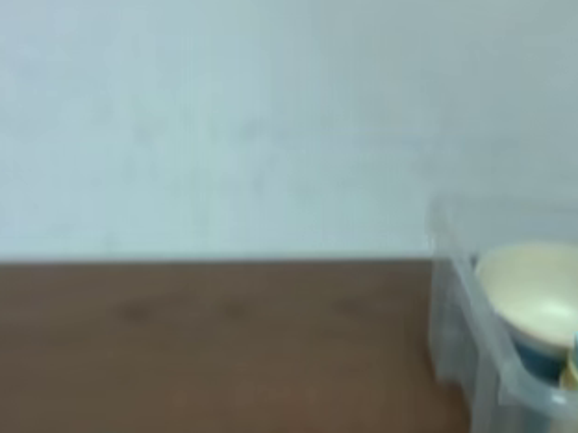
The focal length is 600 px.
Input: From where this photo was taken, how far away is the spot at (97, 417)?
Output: roughly 17.3 in
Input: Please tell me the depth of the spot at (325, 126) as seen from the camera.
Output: roughly 24.3 in
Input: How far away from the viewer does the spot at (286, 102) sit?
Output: roughly 23.8 in
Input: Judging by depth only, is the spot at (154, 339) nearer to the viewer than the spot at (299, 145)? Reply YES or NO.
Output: YES
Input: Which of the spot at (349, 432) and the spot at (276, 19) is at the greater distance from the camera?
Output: the spot at (276, 19)
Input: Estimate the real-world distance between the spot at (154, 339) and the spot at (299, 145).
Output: roughly 9.2 in
